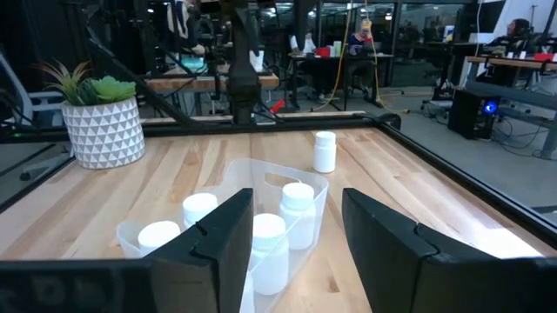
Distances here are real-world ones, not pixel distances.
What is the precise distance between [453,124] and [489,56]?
2.614 ft

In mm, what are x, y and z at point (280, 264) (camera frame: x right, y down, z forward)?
(3, 99, 260)

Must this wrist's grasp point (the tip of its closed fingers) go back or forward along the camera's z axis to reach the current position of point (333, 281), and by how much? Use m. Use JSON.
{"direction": "forward", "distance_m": 0.187}

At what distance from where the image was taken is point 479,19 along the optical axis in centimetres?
338.6

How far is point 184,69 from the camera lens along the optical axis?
1.819 m

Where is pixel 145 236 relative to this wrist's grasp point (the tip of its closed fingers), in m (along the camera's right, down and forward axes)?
(-0.127, 0.052, 0.140)

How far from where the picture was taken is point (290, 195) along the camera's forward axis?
313 millimetres

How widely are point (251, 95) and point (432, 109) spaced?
3.734 metres

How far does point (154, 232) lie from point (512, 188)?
2511mm

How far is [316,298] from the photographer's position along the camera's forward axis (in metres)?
0.276

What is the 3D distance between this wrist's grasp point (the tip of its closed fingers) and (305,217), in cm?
18.1

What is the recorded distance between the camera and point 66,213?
41.2 centimetres

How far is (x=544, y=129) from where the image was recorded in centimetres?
302.9

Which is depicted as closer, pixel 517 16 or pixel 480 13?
pixel 517 16

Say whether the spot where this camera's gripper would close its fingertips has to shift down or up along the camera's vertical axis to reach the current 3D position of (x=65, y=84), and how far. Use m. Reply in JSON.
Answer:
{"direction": "up", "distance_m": 0.151}

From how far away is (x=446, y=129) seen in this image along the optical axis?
10.613ft

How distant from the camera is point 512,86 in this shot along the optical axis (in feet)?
9.763

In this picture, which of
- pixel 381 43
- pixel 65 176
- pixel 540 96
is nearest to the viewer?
pixel 65 176

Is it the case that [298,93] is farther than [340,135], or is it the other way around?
[298,93]

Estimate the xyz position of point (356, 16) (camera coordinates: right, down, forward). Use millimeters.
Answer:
(1065, -1889, 3780)

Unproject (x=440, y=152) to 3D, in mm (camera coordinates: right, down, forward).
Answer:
(1523, -43, 2615)

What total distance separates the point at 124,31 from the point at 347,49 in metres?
2.662

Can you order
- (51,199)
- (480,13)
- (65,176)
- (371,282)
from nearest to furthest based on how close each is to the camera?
1. (371,282)
2. (51,199)
3. (65,176)
4. (480,13)

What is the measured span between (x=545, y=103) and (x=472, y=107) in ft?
1.876

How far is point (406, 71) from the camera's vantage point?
4.410 m

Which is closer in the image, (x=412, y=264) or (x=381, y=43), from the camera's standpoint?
(x=412, y=264)

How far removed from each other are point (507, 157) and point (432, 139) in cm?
64.4
